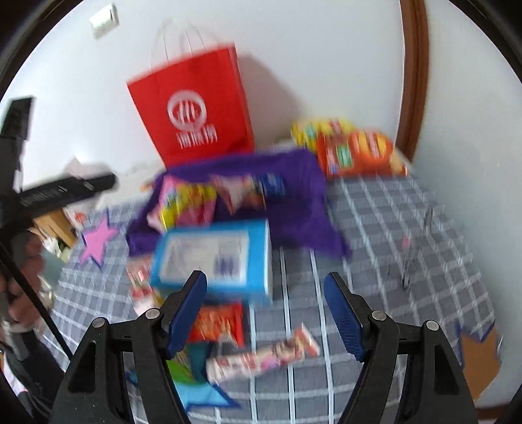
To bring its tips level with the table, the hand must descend 12.4 centimetres.
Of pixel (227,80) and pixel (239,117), pixel (239,117) is lower.
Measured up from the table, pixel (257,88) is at 14.7 centimetres.
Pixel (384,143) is 6.0 centimetres above the table.
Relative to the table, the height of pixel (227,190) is 5.5 centimetres.
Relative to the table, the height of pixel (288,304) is 0.0 centimetres.
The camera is 24.5 centimetres above the table.
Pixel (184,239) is 5.7 centimetres above the table.
